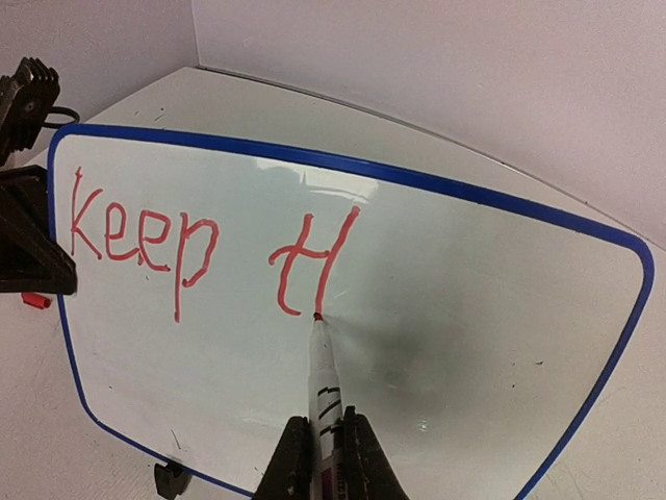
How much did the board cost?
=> The photo doesn't show what the board cost, so I can't tell.
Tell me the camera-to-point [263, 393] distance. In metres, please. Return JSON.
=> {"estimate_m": 0.162}
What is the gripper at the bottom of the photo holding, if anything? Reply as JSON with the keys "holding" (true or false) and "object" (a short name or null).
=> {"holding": true, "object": "marker"}
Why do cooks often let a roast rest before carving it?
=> Resting helps the meat keep more of its juices when it is cut.
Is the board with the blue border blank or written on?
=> It is written on, with letters in red.
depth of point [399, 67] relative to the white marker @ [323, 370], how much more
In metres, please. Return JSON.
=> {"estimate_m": 0.397}
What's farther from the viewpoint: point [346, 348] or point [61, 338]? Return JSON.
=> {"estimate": "point [61, 338]"}
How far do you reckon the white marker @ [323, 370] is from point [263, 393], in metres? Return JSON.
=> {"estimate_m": 0.065}
